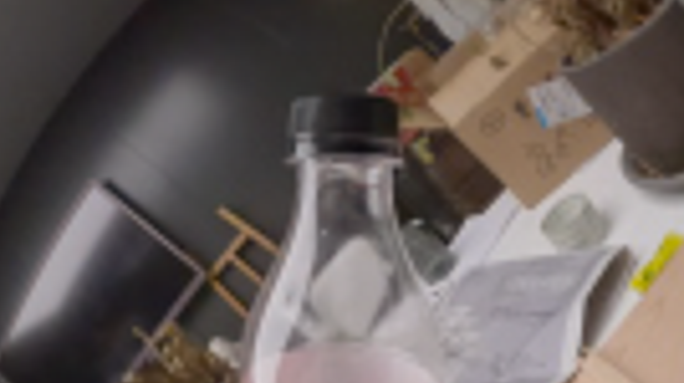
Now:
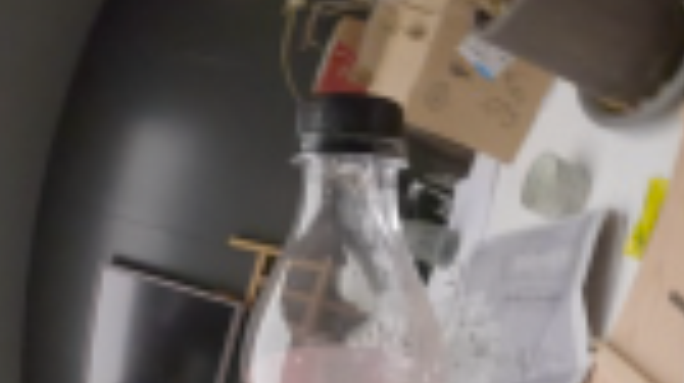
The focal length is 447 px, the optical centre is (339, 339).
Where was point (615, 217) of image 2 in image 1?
[627, 255]
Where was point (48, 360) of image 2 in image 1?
[3, 253]
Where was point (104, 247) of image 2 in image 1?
[102, 167]
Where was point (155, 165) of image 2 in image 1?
[182, 112]
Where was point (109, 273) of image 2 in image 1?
[97, 193]
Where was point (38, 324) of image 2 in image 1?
[9, 215]
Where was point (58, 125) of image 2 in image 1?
[114, 36]
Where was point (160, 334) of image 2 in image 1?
[117, 271]
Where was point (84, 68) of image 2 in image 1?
out of view
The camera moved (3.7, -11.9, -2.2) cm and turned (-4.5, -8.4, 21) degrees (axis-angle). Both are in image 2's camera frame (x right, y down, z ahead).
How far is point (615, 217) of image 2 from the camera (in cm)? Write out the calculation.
Match in image 1: (627, 255)
Lens distortion: too large to triangulate
Depth by eye: about 40.2 cm
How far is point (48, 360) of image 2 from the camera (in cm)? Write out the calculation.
Match in image 1: (3, 253)
Lens distortion: too large to triangulate
Depth by eye: about 257.4 cm
